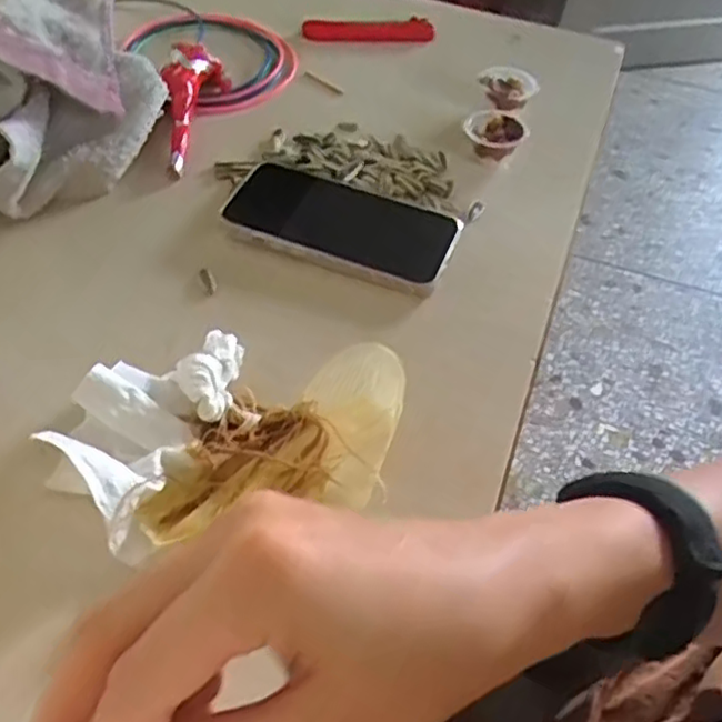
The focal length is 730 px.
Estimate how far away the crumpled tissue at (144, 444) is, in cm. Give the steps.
Edges: (232, 333), (112, 554)
Physical span across the view ≈ 12.3 cm
Span in the image = √((232 − 112)² + (554 − 333)²) = 251 px
Distance = focal length × physical span ÷ span in the image = 730 × 12.3 ÷ 251 = 35.8 cm
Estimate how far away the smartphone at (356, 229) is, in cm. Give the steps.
Edges: (232, 194), (449, 259)
Physical span across the view ≈ 14.5 cm
Span in the image = √((449 − 232)² + (259 − 194)²) = 227 px
Distance = focal length × physical span ÷ span in the image = 730 × 14.5 ÷ 227 = 46.6 cm
